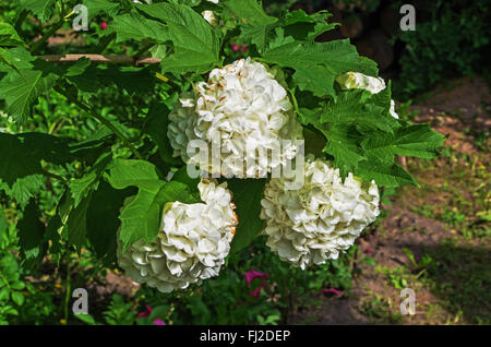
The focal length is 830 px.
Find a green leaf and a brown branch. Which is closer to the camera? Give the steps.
Green leaf: pixel (316, 61), depth ≈ 48.9 cm
Brown branch: pixel (103, 59), depth ≈ 55.6 cm
Compare the depths: 48.9 < 55.6
Closer to the camera: green leaf
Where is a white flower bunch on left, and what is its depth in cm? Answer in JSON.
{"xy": [184, 242], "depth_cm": 49.4}
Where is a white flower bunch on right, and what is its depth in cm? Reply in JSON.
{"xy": [316, 214], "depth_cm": 52.0}
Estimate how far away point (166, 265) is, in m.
0.505
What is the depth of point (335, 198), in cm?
52.2
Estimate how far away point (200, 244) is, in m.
0.495
